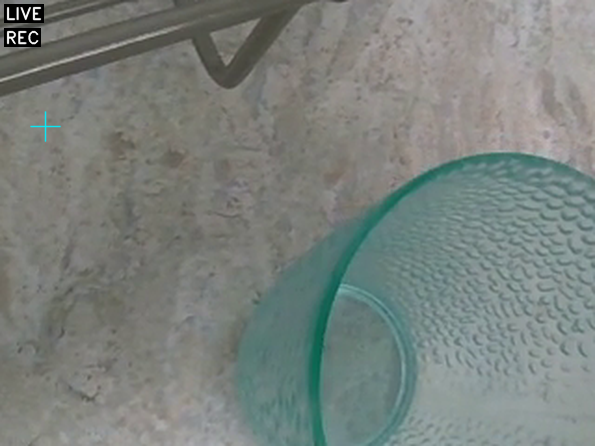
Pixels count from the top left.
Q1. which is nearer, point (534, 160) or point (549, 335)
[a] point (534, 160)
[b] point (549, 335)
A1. a

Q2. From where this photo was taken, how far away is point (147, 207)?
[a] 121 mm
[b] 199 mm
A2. b

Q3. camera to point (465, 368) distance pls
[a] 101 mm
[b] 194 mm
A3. b

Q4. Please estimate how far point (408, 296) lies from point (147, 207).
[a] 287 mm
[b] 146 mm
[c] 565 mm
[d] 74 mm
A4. d

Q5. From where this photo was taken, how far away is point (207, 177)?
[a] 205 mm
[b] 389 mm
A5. a

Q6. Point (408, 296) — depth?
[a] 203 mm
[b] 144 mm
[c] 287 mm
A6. a

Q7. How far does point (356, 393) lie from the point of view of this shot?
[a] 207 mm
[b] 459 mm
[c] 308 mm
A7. a

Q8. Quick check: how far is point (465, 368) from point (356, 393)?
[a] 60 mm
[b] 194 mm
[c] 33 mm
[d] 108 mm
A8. c

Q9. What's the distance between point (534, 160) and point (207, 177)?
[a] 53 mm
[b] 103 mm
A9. b

